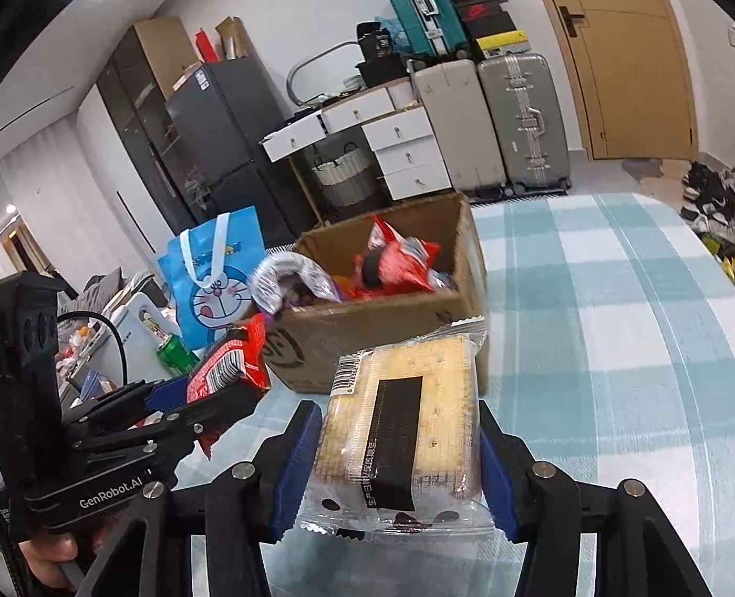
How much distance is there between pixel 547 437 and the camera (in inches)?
7.95

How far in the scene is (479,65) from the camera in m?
1.398

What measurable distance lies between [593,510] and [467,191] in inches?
84.10

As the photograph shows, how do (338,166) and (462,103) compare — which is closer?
(462,103)

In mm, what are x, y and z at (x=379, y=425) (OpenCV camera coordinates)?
(4, 47, 113)

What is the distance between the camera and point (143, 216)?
9.872ft

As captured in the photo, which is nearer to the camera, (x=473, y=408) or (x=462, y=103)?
(x=473, y=408)

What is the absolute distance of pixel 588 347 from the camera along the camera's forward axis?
0.246 metres

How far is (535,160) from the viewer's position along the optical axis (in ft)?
5.287

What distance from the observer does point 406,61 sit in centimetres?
159.1

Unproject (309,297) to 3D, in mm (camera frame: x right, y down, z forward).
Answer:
(-55, -2, 301)

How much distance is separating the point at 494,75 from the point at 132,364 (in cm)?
199.8

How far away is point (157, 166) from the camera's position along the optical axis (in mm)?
2574

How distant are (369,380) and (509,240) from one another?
1.261 feet

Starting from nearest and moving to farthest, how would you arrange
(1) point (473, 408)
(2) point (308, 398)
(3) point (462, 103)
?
(1) point (473, 408), (2) point (308, 398), (3) point (462, 103)

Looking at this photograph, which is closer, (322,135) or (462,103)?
(462,103)

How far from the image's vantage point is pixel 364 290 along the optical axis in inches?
9.07

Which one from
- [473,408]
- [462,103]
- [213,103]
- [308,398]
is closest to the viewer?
[473,408]

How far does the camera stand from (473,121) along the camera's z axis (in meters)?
1.623

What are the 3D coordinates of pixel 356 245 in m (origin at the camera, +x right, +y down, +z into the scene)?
(-0.014, -0.068, 0.408)

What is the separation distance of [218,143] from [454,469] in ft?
9.351

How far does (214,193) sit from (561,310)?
117.29 inches

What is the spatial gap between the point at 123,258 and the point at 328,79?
3004 millimetres
